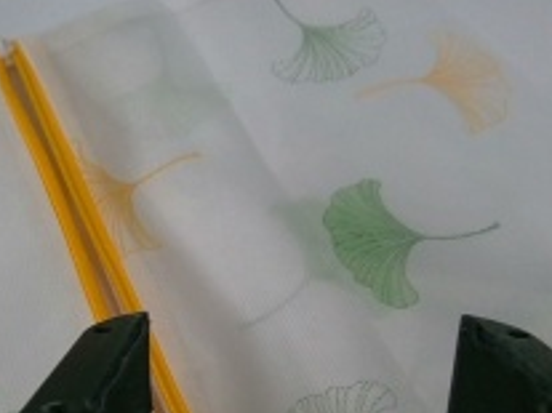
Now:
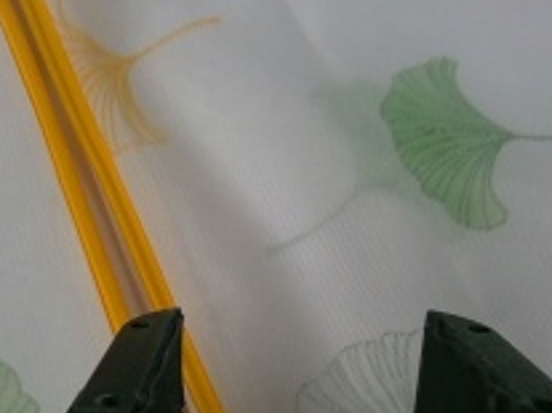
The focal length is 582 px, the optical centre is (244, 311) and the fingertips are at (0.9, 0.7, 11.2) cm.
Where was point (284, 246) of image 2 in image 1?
[251, 323]
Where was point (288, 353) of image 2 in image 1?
[254, 404]
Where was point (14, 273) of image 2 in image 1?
[44, 348]
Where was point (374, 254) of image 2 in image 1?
[319, 328]
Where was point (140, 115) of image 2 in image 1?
[140, 228]
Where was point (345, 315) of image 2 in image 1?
[298, 375]
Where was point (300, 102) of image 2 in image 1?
[261, 215]
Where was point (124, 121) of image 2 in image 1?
[128, 232]
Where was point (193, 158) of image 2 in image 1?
[181, 259]
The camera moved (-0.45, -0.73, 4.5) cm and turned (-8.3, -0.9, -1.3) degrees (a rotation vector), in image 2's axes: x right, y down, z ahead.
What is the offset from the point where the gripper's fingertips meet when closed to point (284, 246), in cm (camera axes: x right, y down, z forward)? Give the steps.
In image 1: (251, 323)
Lens distortion: small
Without the rotation = (251, 323) rotated by (8.3, 0.9, 1.3) degrees = (261, 239)
Shift in x = 261 - 284 = -23 px
Pixels from centre = 261 - 244 = 17 px
Depth = (focal length * move right - pixels from centre * move ahead) / shift = (582 * (-0.45) - 17 * 4.5) / (-23) = (-261.9 - 76.5) / (-23) = -338.4 / (-23) = 14.7 cm
Right of the camera = (x - centre x) * depth / focal length = (284 - 244) * 14.7 / 582 = 1.0 cm
Down from the camera = (y - centre y) * depth / focal length = (246 - 311) * 14.7 / 582 = -1.6 cm
Offset = (right, down, depth) - fingertips = (1.0, -1.6, 14.7) - (0.9, 0.7, 11.2) = (0.1, -2.3, 3.5) cm
Is that point where the fingertips would close? no
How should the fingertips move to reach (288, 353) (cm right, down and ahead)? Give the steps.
In image 1: (254, 404)
Lens distortion: small
Without the rotation = (254, 404) rotated by (8.3, 0.9, 1.3) degrees = (262, 319)
Shift in y = 319 - 353 = -34 px
Pixels from centre = 319 - 311 = 8 px
Depth = (focal length * move down - pixels from centre * move ahead) / shift = (582 * (-0.73) - 8 * 4.5) / (-34) = (-424.86 - 36) / (-34) = -460.86 / (-34) = 13.6 cm
Right of the camera = (x - centre x) * depth / focal length = (288 - 244) * 13.6 / 582 = 1.0 cm
Down from the camera = (y - centre y) * depth / focal length = (353 - 311) * 13.6 / 582 = 1.0 cm
Offset = (right, down, depth) - fingertips = (1.0, 1.0, 13.6) - (0.9, 0.7, 11.2) = (0.1, 0.3, 2.4) cm
Is that point where the fingertips would close? no
